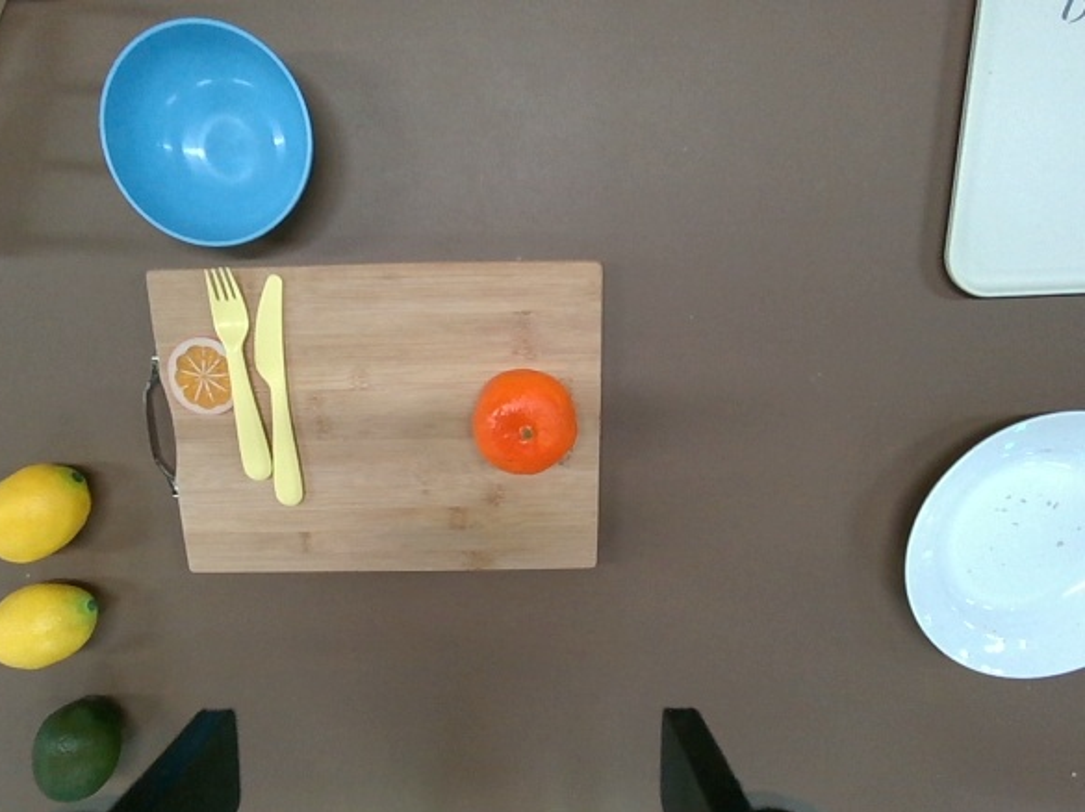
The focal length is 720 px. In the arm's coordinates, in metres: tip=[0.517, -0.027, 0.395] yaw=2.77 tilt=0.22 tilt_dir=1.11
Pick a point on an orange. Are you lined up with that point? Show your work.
Orange: pixel (522, 421)
Going straight down, the gripper lands at: (491, 392)
Gap right in the image ≈ 0.020 m
Gap up in the image ≈ -0.017 m
Image right, in the arm's axes = (cos(yaw), sin(yaw)) = (cos(2.77), sin(2.77)) = (-0.932, 0.363)
Image up, in the arm's axes = (-sin(yaw), cos(yaw)) = (-0.363, -0.932)
Move = gap right · image right + gap up · image up = 0.020 · (-0.932, 0.363) + (-0.017) · (-0.363, -0.932) = (-0.012, 0.023) m
New position = tip + move = (0.517, -0.027) + (-0.012, 0.023) = (0.505, -0.004) m
Distance to move = √((-0.012)² + 0.023²) = 0.026 m
Lined up (within 0.02 m)? 0.026 ≥ 0.02, so no
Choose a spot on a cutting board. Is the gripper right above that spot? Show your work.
Cutting board: pixel (394, 347)
Going straight down, the gripper lands at: (491, 392)
Gap right in the image ≈ -0.072 m
Gap up in the image ≈ 0.026 m
Image right, in the arm's axes = (cos(yaw), sin(yaw)) = (cos(2.77), sin(2.77)) = (-0.932, 0.363)
Image up, in the arm's axes = (-sin(yaw), cos(yaw)) = (-0.363, -0.932)
Move = gap right · image right + gap up · image up = -0.072 · (-0.932, 0.363) + 0.026 · (-0.363, -0.932) = (0.058, -0.050) m
New position = tip + move = (0.517, -0.027) + (0.058, -0.050) = (0.575, -0.077) m
Distance to move = √(0.058² + (-0.050)²) = 0.077 m
Lined up (within 0.02 m)? 0.077 ≥ 0.02, so no
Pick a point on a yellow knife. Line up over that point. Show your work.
Yellow knife: pixel (271, 329)
Going straight down, the gripper lands at: (491, 392)
Gap right in the image ≈ -0.160 m
Gap up in the image ≈ 0.042 m
Image right, in the arm's axes = (cos(yaw), sin(yaw)) = (cos(2.77), sin(2.77)) = (-0.932, 0.363)
Image up, in the arm's axes = (-sin(yaw), cos(yaw)) = (-0.363, -0.932)
Move = gap right · image right + gap up · image up = -0.160 · (-0.932, 0.363) + 0.042 · (-0.363, -0.932) = (0.134, -0.097) m
New position = tip + move = (0.517, -0.027) + (0.134, -0.097) = (0.651, -0.124) m
Distance to move = √(0.134² + (-0.097)²) = 0.165 m
Lined up to begin with (within 0.02 m)? 0.165 ≥ 0.02, so no
